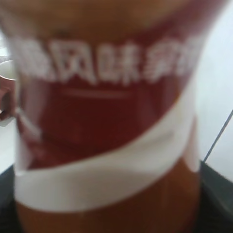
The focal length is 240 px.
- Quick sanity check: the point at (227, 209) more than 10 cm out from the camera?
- no
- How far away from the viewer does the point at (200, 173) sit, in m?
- 0.087 m
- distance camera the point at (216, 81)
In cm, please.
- 37.1 cm
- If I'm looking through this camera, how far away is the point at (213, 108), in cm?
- 39.8 cm
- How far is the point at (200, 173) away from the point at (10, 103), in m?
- 0.389 m
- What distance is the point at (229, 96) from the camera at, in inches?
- 14.6 in
